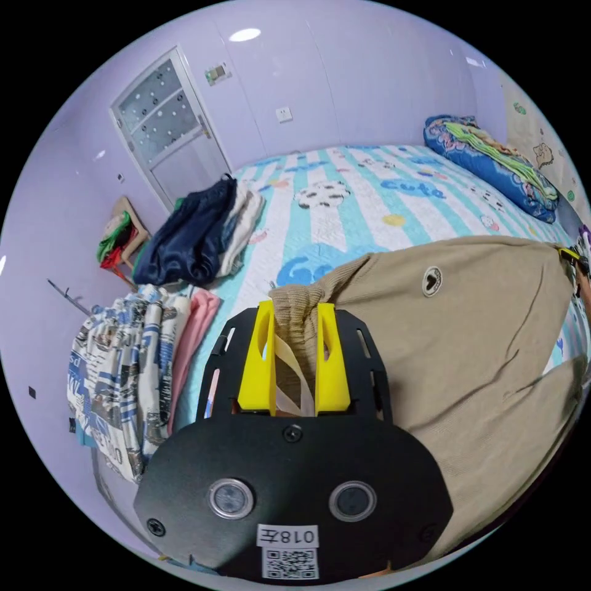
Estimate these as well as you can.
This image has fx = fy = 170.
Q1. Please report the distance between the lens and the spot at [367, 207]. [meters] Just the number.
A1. 0.424

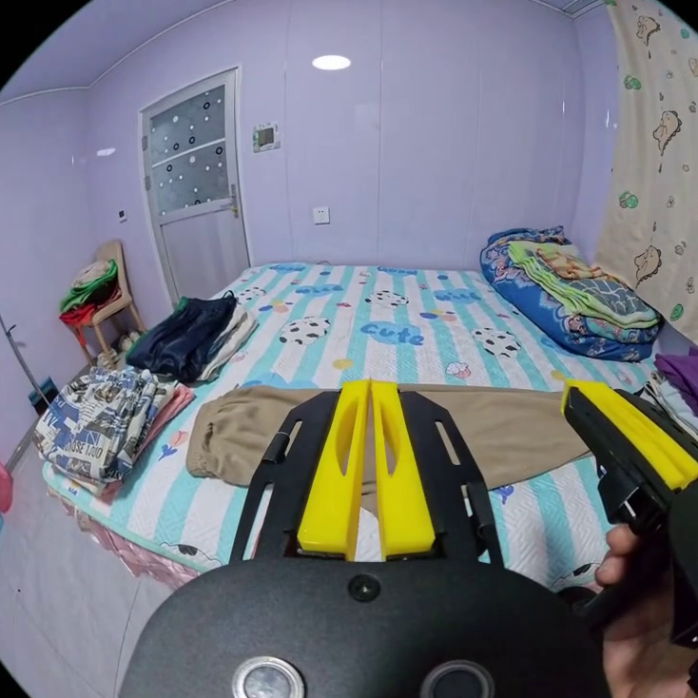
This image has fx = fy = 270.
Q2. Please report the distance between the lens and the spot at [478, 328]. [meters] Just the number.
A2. 0.998

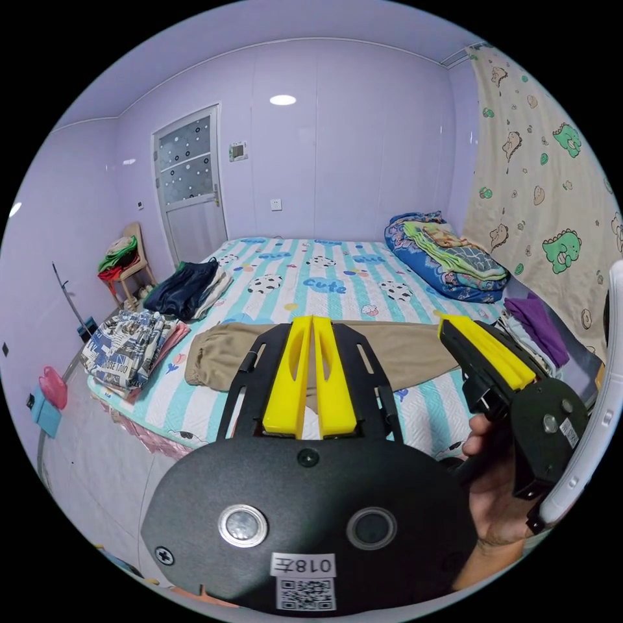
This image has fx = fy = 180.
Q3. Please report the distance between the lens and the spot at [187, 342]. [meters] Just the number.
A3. 0.607

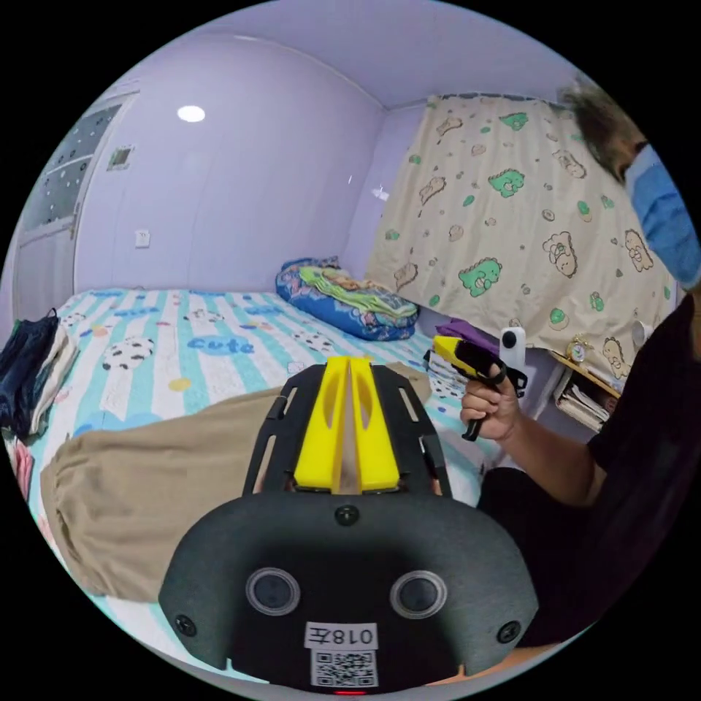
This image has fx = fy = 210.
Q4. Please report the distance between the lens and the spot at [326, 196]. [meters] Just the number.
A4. 1.510

